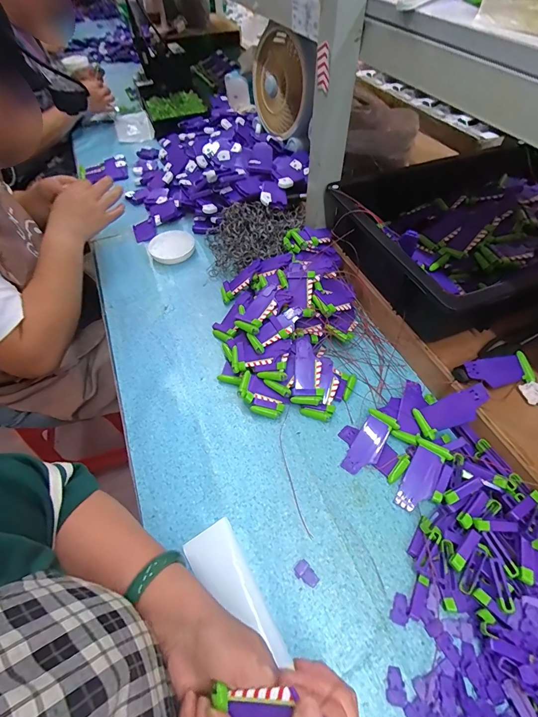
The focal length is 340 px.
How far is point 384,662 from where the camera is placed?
1.072 ft

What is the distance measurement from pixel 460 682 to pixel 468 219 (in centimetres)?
60.2

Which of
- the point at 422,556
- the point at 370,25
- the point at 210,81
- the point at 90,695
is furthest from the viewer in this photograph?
the point at 210,81

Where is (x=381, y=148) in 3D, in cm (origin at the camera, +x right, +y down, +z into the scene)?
(21.2, -39.5, 64.1)

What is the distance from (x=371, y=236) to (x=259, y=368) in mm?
244

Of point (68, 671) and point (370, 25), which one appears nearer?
point (68, 671)

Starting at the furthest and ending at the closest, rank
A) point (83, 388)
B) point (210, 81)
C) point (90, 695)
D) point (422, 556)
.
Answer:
point (210, 81)
point (83, 388)
point (422, 556)
point (90, 695)

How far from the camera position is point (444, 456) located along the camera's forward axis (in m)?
0.419

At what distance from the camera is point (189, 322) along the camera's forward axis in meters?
0.591

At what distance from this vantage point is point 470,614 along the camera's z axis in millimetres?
342

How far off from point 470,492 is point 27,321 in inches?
25.49

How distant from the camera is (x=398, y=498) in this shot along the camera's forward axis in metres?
0.410

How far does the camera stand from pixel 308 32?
508 mm

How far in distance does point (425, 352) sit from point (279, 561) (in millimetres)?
328

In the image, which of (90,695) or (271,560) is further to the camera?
(271,560)

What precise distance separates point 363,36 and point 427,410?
472mm

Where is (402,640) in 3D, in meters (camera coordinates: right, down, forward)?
(0.132, 0.278, 0.336)

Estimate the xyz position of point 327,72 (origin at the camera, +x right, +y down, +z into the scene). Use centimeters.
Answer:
(7.6, -36.9, 44.0)

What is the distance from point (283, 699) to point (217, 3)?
241.0 centimetres

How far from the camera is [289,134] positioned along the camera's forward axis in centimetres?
76.9

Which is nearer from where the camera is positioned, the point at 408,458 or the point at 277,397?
the point at 408,458

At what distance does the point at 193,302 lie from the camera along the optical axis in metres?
0.621

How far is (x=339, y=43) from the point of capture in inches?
16.25
